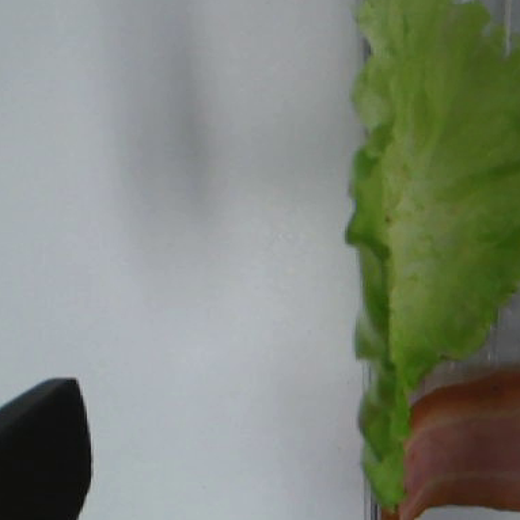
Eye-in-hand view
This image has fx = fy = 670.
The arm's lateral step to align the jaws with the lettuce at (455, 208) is 2.7 cm right.
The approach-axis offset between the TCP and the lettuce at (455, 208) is 6.5 cm.
